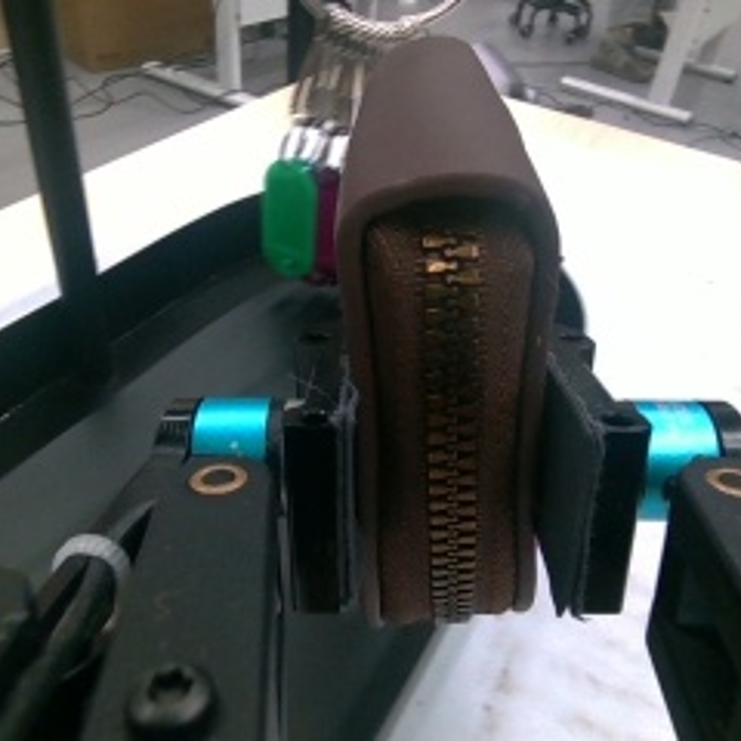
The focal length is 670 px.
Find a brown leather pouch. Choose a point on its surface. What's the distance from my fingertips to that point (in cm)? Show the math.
Where the fingertips would meet: at (437, 415), depth ≈ 11.4 cm
Brown leather pouch: at (449, 257), depth ≈ 7.9 cm
Ahead = object depth − fingertip depth = 7.9 − 11.4 = -3.5 cm
Right of the fingertips ≈ -0.1 cm
Down from the fingertips ≈ -2.1 cm
Straight-line distance = √(ahead² + right² + down²) = √((-3.5)² + (-0.1)² + (-2.1)²) = 4.1 cm
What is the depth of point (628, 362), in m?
0.27
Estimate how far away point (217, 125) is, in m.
0.43
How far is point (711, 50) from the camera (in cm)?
271.1
